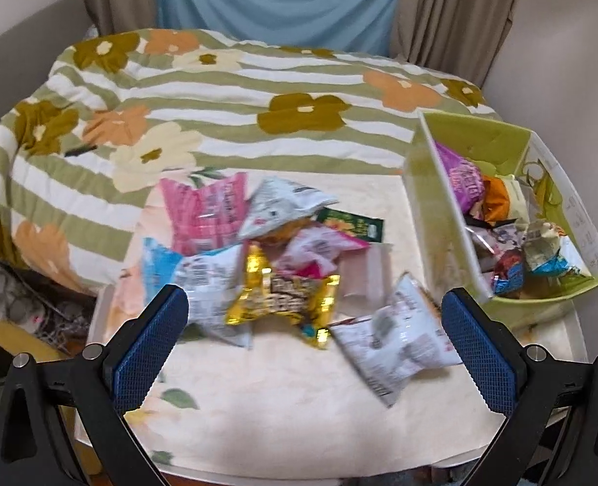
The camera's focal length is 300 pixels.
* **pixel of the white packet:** (394, 339)
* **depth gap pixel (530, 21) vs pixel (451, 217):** 0.428 m.
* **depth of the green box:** 0.437 m.
